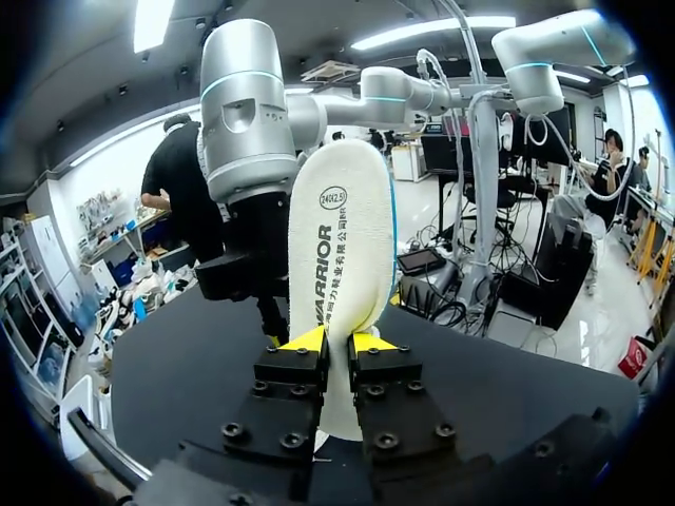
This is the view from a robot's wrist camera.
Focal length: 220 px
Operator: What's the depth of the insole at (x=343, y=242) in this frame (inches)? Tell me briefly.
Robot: From the viewpoint of this photo, the insole at (x=343, y=242) is 4.8 inches away.
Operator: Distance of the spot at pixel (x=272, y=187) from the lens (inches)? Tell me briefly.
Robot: The spot at pixel (x=272, y=187) has a depth from the camera of 7.7 inches.
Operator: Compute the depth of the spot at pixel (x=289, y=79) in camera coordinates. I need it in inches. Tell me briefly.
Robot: From the viewpoint of this photo, the spot at pixel (x=289, y=79) is 159.1 inches away.
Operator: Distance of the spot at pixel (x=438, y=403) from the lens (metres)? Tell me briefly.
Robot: The spot at pixel (x=438, y=403) sits 0.226 metres from the camera.
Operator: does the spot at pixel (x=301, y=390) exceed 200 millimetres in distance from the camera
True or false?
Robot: false
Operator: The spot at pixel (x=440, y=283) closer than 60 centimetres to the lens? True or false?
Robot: false
